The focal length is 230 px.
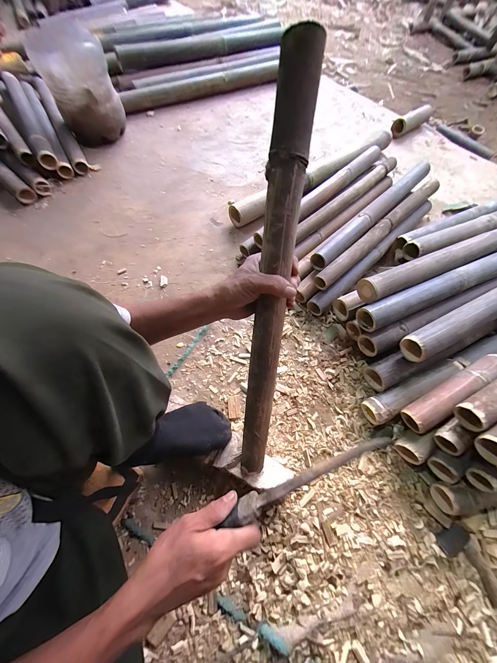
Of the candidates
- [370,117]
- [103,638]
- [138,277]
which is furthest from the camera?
[370,117]

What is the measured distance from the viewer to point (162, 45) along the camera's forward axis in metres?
1.193

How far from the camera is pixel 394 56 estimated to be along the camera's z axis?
5.796ft

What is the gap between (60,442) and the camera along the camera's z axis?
0.159 meters

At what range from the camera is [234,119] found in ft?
3.660

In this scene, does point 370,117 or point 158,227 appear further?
point 370,117

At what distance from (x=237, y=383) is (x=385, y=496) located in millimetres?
417

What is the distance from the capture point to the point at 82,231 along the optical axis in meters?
0.780

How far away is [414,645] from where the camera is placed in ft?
1.370

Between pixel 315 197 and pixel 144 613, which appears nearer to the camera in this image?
pixel 144 613

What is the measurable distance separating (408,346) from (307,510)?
43.2 centimetres

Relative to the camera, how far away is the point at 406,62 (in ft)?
5.752

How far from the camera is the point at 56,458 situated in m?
0.167

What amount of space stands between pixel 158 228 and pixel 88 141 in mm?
584

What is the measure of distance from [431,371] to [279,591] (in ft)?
1.894

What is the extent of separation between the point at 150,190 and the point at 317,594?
1267 mm

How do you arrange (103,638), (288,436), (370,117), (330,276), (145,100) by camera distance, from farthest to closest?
(370,117) > (145,100) > (330,276) > (288,436) > (103,638)

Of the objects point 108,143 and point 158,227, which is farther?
point 108,143

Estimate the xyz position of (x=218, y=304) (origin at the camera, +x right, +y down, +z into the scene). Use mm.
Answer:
(-46, -41, 348)

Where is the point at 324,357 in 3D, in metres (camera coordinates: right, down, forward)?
(0.212, 0.072, 0.640)

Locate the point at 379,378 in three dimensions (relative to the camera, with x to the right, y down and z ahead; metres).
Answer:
(0.323, 0.116, 0.570)

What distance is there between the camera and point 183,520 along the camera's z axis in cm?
28.3

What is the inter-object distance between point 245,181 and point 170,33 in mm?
917
